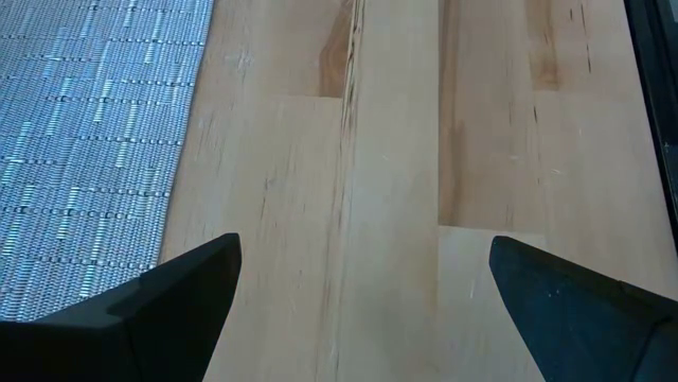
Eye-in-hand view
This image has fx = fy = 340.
[INFO] range to the spot at pixel (460, 92): 163 millimetres
[INFO] the spot at pixel (378, 41) camera range: 172 millimetres
[INFO] distance from camera to the spot at pixel (90, 153): 156 millimetres
[INFO] depth of the spot at pixel (72, 47): 174 millimetres
